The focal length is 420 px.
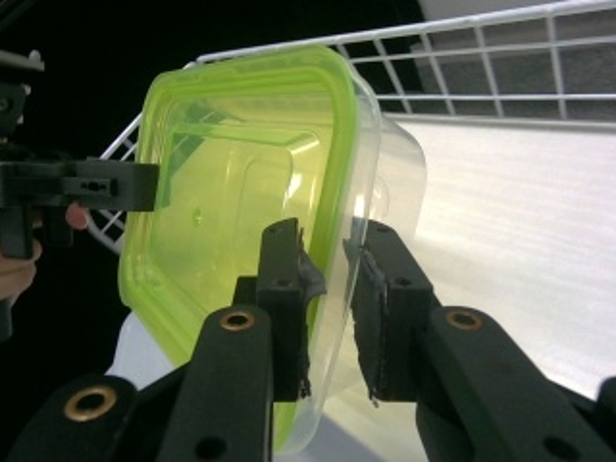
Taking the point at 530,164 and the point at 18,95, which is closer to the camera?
the point at 530,164

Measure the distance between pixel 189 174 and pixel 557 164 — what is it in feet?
0.523

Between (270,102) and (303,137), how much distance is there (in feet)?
0.067

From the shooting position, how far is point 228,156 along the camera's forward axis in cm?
18.6

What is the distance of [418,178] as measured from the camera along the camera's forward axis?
0.531ft

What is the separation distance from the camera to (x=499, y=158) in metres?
0.187

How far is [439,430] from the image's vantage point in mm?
68

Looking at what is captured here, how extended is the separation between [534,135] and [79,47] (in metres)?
1.098

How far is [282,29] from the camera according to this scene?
4.318 ft

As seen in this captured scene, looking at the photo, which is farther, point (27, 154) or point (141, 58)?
point (141, 58)

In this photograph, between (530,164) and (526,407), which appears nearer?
(526,407)

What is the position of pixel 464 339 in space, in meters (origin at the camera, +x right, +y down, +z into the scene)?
(0.024, 0.017, 0.065)

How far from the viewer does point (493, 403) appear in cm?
5.2

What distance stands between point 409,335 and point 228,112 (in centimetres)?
13.9

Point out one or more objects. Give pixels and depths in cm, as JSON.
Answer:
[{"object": "lid", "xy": [176, 210], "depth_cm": 20.8}, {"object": "container", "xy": [239, 174], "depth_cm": 18.3}]

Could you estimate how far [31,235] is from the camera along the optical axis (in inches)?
8.01

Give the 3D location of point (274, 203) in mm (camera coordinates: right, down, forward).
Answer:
(-14, -11, 172)

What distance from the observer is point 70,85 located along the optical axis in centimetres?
98.3
